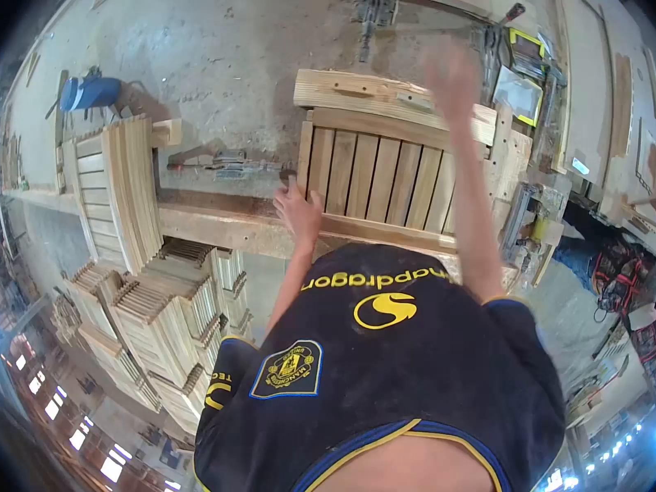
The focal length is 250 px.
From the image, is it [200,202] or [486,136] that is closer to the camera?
[486,136]

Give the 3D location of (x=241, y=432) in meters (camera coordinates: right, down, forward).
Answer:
(-0.077, 0.161, 0.165)

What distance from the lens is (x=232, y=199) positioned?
683 mm

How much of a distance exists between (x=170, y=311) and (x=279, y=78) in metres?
0.914

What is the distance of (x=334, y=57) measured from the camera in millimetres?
485

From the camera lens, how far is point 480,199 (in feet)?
1.043

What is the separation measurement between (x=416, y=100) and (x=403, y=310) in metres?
0.450

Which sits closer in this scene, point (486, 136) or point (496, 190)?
point (486, 136)

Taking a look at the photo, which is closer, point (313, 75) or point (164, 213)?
point (313, 75)

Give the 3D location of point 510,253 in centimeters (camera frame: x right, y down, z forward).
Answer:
(49.2, 2.0, 55.0)

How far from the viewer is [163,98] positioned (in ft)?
1.803

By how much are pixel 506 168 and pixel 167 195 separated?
0.999 meters

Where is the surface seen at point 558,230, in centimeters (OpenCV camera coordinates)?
(65.8, -4.7, 49.4)

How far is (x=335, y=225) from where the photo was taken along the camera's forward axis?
628 mm

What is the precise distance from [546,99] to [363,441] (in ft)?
2.652

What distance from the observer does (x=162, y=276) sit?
38.39 inches

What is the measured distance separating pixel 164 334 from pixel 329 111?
3.158 feet

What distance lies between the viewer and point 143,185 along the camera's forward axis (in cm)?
57.5

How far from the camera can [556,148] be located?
44.5cm

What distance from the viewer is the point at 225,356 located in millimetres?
290

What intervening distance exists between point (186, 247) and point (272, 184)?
2.703 feet
